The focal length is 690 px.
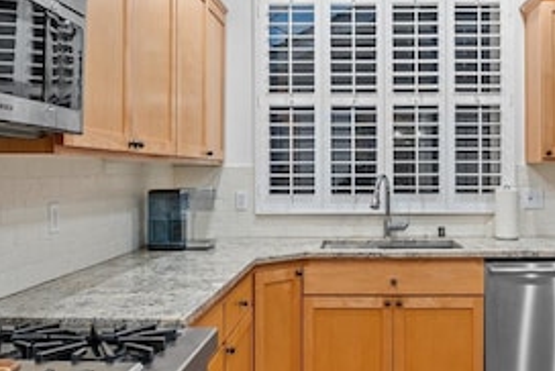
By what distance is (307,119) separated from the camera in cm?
407

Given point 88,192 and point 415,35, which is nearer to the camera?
point 88,192

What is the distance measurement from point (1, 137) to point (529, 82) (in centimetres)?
297

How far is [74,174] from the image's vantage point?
2837 mm

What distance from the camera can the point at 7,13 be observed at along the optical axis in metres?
1.41

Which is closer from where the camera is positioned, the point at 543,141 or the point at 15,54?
the point at 15,54

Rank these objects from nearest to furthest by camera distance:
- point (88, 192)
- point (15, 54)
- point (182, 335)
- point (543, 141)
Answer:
point (15, 54), point (182, 335), point (88, 192), point (543, 141)

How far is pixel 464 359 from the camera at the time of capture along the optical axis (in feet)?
11.0

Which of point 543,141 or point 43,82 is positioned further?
point 543,141

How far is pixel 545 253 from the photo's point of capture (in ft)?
10.7

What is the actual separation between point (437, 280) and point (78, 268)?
1.66 meters

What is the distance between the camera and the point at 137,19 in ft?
8.00

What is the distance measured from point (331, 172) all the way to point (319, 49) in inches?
28.7

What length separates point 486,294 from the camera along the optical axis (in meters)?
3.33

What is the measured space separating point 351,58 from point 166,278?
2.02 meters

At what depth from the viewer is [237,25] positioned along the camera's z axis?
4.11m

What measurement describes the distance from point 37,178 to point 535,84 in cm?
264

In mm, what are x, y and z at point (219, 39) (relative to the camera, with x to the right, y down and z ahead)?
(-313, -821, 3896)

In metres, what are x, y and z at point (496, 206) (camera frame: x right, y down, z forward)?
(1.25, 0.12, 3.80)

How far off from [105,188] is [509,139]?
7.47ft

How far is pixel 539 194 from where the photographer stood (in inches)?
154

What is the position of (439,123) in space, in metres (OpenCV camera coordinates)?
(0.97, -0.37, 3.98)

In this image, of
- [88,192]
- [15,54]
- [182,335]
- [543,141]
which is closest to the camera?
[15,54]
